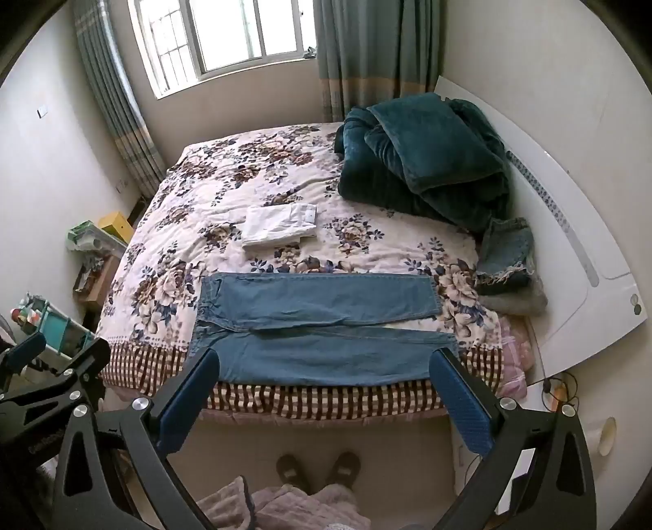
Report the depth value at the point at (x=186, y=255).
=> 82.7 cm
